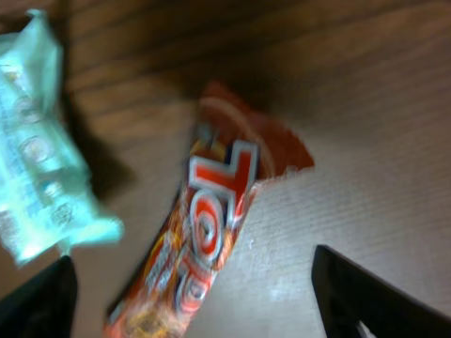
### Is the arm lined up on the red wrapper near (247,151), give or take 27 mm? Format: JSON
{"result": false}

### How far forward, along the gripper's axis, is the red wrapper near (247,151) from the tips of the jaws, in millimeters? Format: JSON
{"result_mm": 26}

